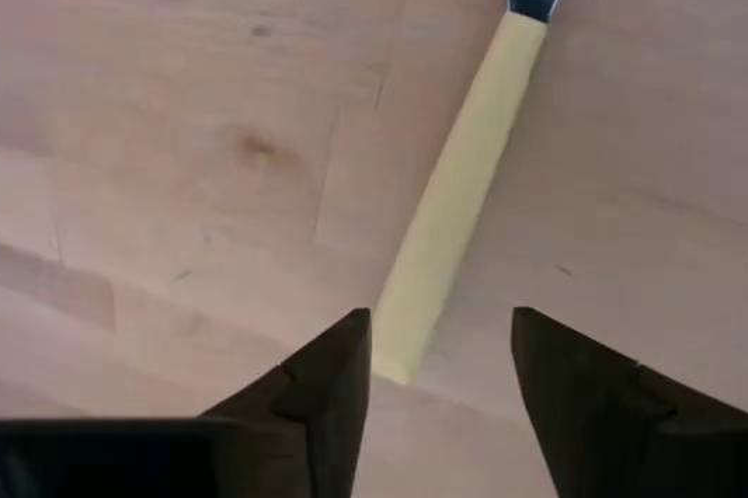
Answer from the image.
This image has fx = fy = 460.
Operator: What lateral and vertical jog brings the TCP onto the line toward the knife handle at 453,187? (in inches) Format: JSON Use signs: + is right and up.
Robot: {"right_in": 0.2, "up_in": 1.1}
Operator: How far in front of the tool tip does the knife handle at 453,187 sit along the tool axis, ignoring sideways offset? (in inches) Format: JSON
Robot: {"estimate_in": 1.2}
